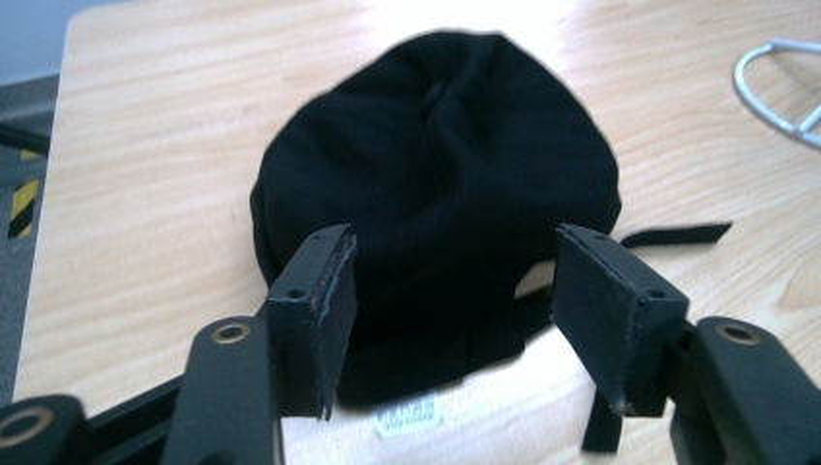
**Question:** I want to know how far the white care label seen at (403, 417) is from the camera. Measure in centimetres. No need to be exact.
**Answer:** 18

**Question:** Tell me the actual length of the white care label seen at (403, 417). Measure in centimetres. No need to be exact.
**Answer:** 3

